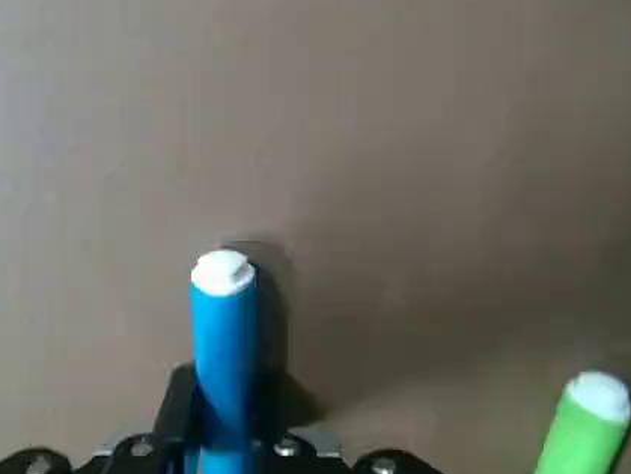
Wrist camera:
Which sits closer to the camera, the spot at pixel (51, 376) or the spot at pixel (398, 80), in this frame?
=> spot at pixel (398, 80)
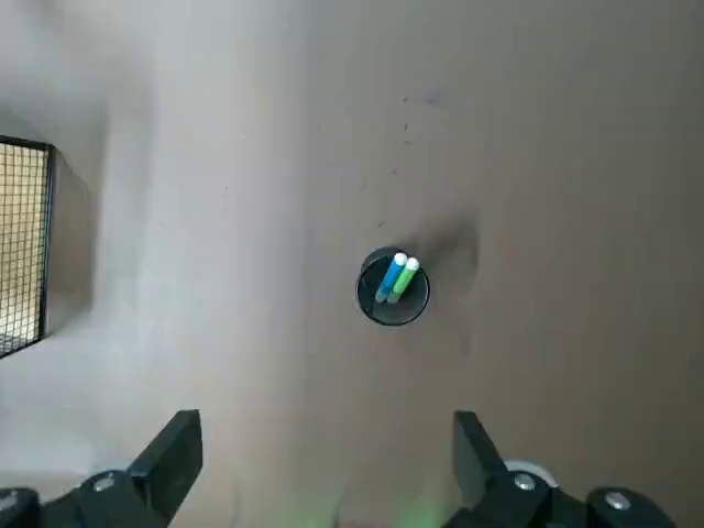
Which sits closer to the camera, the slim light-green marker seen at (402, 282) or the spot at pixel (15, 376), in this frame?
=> slim light-green marker seen at (402, 282)
